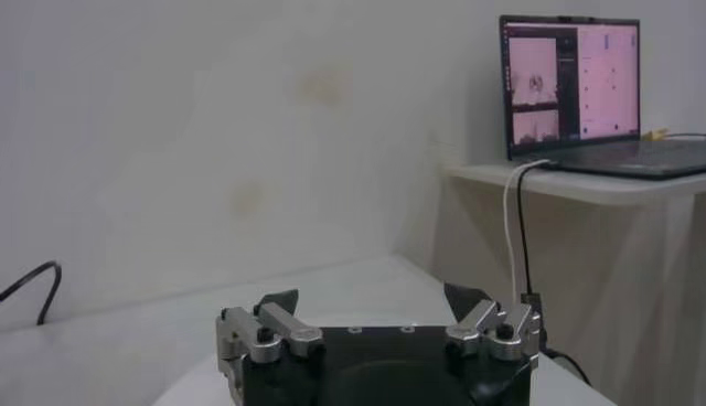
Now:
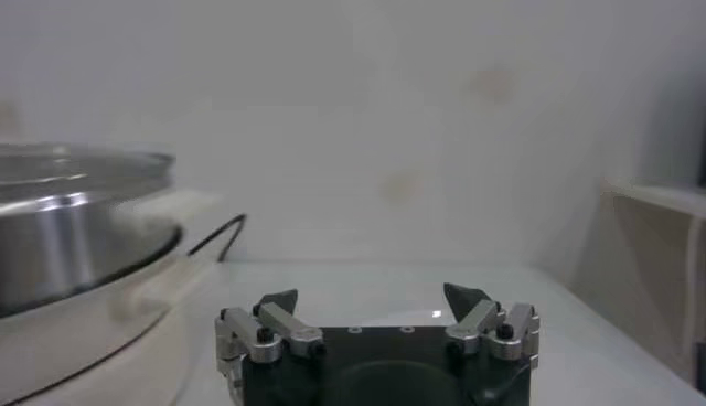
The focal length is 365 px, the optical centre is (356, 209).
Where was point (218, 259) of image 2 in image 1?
[38, 322]
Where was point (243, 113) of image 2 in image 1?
[38, 140]
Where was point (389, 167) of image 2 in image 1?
[234, 181]
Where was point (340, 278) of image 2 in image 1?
[195, 310]
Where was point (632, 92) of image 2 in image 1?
[448, 85]
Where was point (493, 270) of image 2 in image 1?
[358, 268]
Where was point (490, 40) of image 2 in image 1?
[314, 44]
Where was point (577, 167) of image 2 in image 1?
[416, 157]
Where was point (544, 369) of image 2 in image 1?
hidden
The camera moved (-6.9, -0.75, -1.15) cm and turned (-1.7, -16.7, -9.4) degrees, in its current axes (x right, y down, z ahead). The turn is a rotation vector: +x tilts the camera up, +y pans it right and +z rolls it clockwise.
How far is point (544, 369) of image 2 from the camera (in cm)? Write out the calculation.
Match in image 1: hidden, so can't triangulate
Depth by eye ≈ 39.1 cm
